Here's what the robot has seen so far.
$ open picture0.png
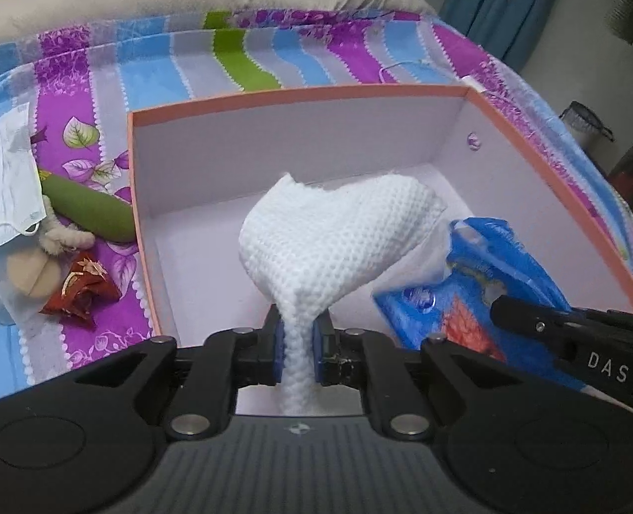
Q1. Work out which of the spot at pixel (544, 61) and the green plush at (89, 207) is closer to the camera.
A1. The green plush at (89, 207)

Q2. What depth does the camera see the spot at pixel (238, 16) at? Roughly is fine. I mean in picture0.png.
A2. 48 cm

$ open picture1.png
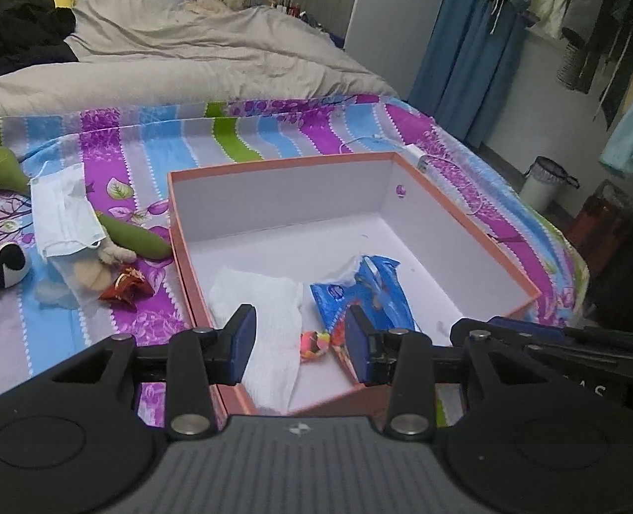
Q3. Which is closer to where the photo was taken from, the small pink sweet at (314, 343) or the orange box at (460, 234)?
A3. The small pink sweet

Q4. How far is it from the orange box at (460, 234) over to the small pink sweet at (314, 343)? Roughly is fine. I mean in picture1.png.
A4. 24 cm

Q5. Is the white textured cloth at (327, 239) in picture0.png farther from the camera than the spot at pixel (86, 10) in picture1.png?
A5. No

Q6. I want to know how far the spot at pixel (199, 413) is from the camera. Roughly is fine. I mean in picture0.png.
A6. 6 cm

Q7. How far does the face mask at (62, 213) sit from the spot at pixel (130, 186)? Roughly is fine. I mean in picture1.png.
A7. 13 cm

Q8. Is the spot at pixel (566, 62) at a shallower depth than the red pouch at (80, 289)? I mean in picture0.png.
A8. No

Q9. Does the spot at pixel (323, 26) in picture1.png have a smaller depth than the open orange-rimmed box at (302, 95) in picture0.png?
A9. No

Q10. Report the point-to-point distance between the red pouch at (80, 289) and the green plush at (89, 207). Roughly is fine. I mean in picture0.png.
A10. 8 cm

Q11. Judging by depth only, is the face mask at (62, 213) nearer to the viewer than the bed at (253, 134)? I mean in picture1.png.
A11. Yes

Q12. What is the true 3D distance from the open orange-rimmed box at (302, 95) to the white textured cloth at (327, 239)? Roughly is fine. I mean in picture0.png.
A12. 17 cm

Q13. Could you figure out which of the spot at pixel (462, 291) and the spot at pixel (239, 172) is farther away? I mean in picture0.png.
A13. The spot at pixel (239, 172)

